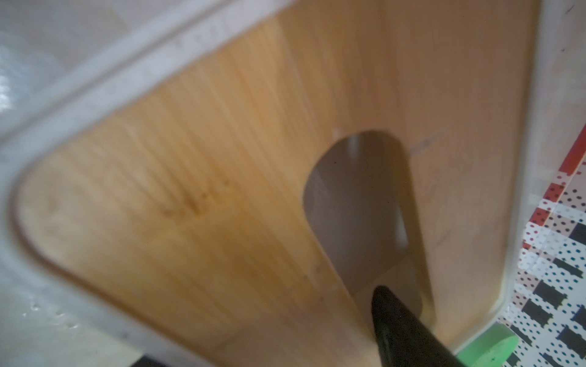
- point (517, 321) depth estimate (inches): 11
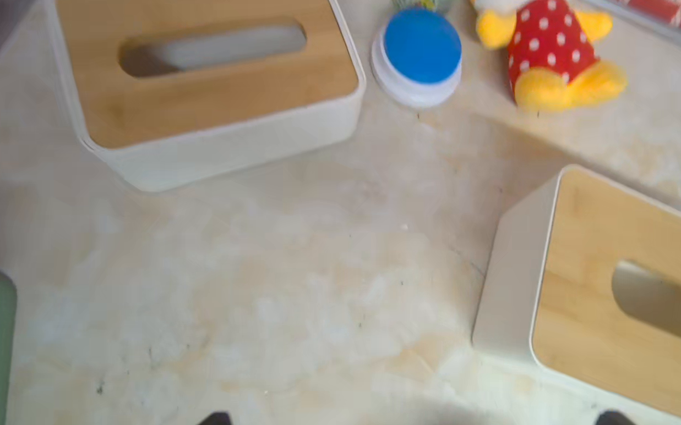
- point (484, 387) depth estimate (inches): 11
